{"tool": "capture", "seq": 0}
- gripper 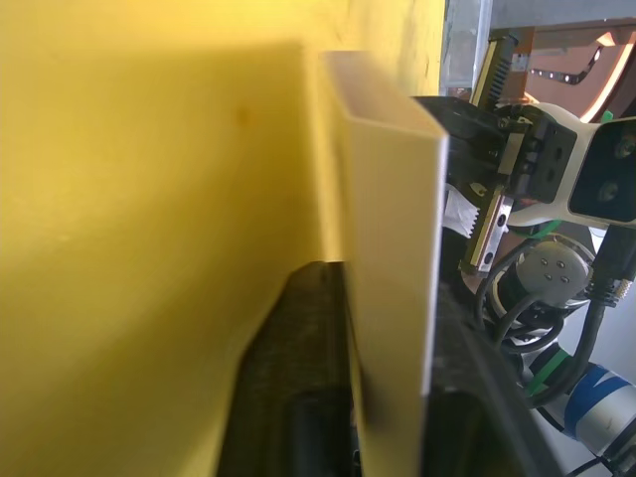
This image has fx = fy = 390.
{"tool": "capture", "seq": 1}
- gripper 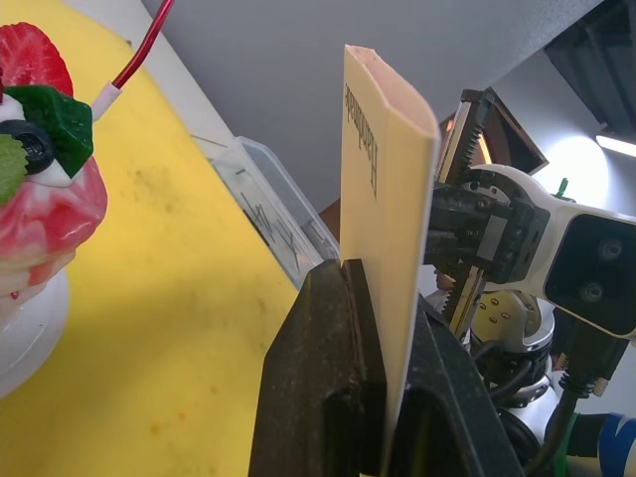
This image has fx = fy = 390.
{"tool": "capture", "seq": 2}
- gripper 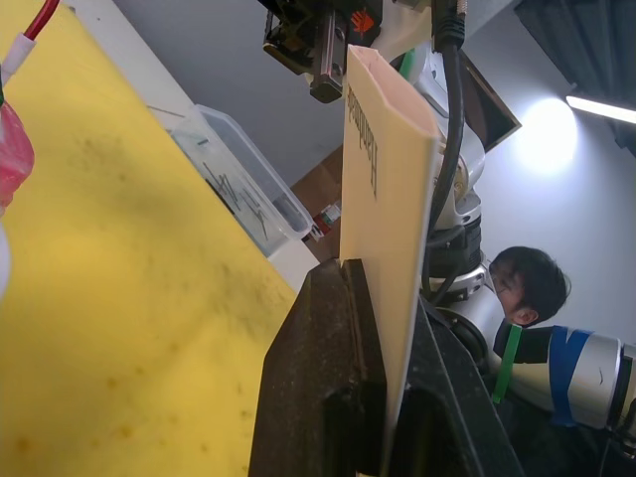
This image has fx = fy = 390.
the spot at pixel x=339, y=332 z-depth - 6 cm
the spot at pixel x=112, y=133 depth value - 34 cm
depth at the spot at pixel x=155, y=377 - 20 cm
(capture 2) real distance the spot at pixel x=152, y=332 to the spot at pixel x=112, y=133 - 20 cm
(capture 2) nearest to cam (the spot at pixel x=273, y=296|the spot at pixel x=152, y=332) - the spot at pixel x=152, y=332
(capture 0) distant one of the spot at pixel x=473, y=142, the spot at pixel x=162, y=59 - the spot at pixel x=473, y=142
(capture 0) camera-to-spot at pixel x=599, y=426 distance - 31 cm
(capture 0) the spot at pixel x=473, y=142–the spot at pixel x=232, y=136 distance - 13 cm
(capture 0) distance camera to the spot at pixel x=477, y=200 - 19 cm
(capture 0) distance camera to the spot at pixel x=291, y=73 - 10 cm
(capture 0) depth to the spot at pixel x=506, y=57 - 20 cm
